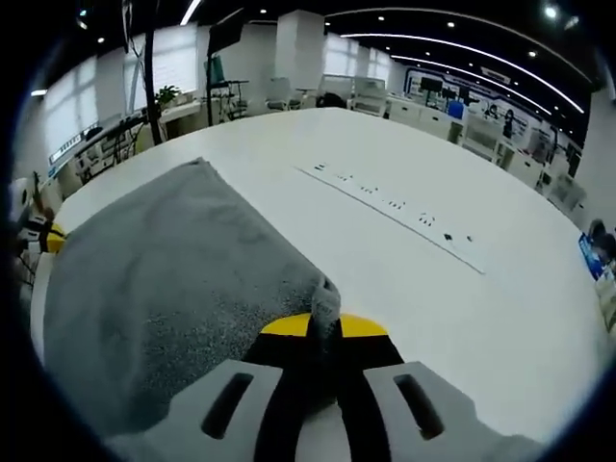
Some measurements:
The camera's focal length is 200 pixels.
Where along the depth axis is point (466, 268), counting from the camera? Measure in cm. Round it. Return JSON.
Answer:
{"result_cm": 16}
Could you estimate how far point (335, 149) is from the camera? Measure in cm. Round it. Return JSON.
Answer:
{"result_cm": 36}
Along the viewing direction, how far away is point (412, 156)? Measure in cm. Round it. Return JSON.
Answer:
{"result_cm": 38}
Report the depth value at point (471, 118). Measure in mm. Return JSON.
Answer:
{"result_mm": 1605}
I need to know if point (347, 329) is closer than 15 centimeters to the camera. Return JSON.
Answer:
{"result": true}
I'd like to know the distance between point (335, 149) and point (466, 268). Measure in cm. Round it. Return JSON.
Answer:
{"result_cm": 30}
